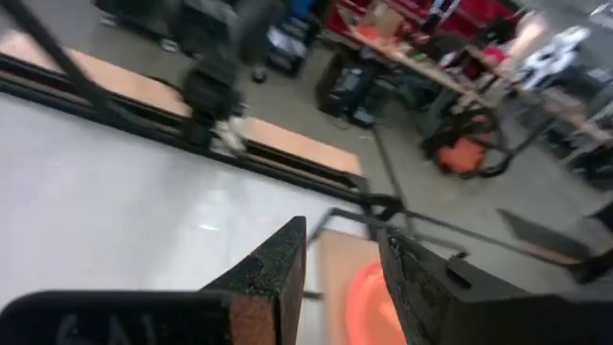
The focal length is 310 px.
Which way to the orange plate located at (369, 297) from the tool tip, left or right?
right
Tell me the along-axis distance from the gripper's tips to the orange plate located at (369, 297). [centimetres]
14.1
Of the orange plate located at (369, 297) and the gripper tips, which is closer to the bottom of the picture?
the orange plate located at (369, 297)
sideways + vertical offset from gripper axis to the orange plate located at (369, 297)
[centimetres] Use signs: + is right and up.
4.8, -16.1
